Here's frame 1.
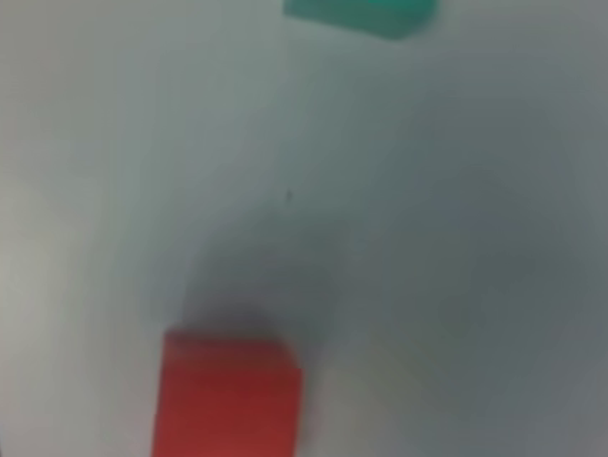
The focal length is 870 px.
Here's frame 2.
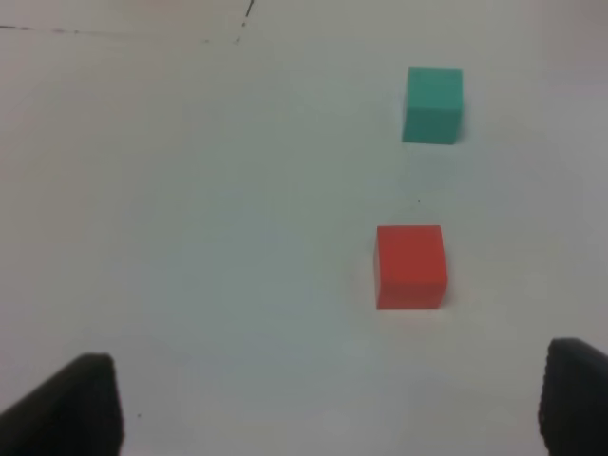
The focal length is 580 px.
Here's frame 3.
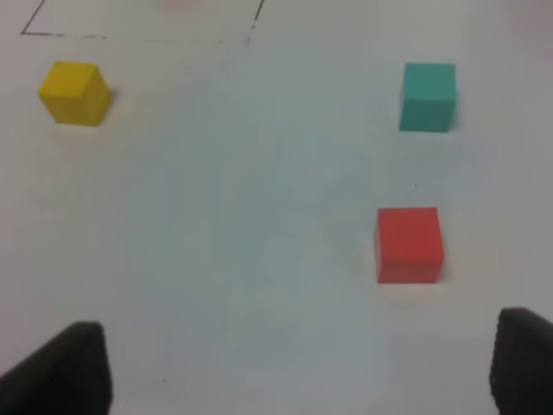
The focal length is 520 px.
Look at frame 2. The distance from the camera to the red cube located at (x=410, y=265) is 35.7 centimetres.
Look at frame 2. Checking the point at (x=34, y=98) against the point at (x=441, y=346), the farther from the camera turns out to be the point at (x=34, y=98).
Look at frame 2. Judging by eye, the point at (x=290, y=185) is 44.2 centimetres from the camera.
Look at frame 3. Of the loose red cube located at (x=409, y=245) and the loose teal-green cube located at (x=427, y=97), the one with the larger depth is the loose teal-green cube.
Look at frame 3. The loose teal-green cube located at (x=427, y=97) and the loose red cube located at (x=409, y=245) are 13.9 centimetres apart.
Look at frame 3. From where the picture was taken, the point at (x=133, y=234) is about 41.4 centimetres away.
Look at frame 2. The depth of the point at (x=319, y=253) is 40.8 centimetres.
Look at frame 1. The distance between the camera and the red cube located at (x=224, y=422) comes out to 24.4 centimetres.
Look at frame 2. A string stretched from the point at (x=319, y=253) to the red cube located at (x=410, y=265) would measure 7.5 centimetres.
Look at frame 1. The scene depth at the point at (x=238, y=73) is 28.3 centimetres.
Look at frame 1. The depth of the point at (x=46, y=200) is 27.2 centimetres.
